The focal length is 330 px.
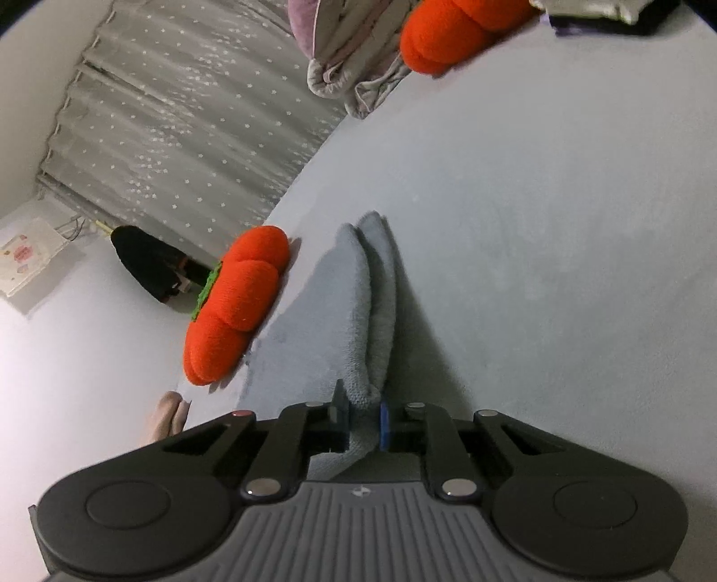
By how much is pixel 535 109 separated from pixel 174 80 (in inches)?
102.91

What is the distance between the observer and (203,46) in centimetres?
162.6

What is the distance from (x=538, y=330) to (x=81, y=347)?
2476 mm

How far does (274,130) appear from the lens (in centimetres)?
209.0

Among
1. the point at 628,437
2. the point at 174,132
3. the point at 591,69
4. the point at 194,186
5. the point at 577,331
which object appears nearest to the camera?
the point at 628,437

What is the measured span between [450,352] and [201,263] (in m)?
2.826

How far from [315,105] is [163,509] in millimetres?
2497

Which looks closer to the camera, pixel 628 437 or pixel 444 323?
pixel 628 437

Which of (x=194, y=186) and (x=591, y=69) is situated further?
(x=194, y=186)

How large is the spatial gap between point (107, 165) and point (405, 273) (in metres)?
2.954

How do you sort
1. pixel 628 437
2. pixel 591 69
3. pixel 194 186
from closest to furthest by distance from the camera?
pixel 628 437
pixel 591 69
pixel 194 186

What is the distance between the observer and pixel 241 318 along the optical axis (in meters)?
0.545

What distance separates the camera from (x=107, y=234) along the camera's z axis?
7.547ft

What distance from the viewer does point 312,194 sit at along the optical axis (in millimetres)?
813

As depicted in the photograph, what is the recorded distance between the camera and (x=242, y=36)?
5.384 ft

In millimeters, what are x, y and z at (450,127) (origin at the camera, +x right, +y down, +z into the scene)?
(107, -220, 349)

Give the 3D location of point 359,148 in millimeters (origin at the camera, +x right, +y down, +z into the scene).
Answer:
(-3, -356, 676)

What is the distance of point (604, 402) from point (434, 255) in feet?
0.578

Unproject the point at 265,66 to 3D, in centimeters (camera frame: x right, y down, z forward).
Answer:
(-67.0, -170.6, 181.4)

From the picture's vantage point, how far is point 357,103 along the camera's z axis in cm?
85.5

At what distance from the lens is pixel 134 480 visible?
4.9 cm

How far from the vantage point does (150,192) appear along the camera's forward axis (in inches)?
86.06

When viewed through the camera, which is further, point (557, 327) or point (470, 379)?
point (470, 379)
